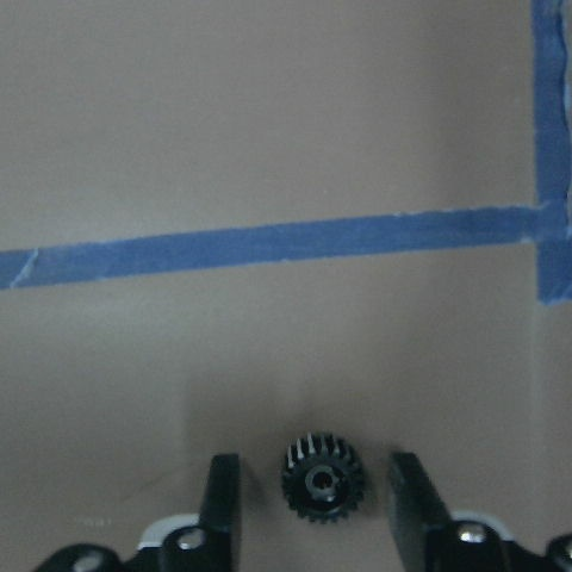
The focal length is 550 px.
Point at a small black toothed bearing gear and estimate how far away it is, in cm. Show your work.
Location: (323, 479)
Edges: (322, 434), (322, 521)
Size in the image = 521 - 434 = 87 px
Physical size ≈ 2.3 cm
Depth = focal length * physical size / size in the image = 550 * 2.3 / 87 = 14.5 cm
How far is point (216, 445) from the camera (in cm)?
15.3
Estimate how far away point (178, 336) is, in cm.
14.9
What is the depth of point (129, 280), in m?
0.147
